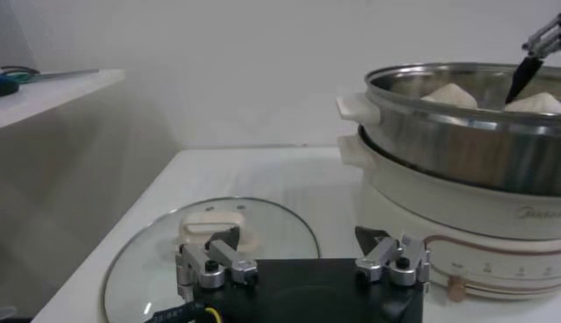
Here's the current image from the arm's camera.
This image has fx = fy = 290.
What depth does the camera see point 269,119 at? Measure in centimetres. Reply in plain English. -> Estimated at 70.7 centimeters.
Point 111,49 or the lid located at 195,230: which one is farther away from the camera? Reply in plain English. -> Point 111,49 is the farther one.
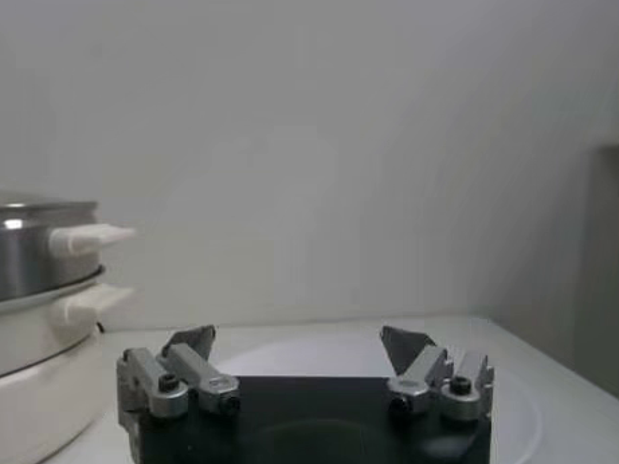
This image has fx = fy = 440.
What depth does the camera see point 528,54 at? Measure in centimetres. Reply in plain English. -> Estimated at 73.9 centimeters.
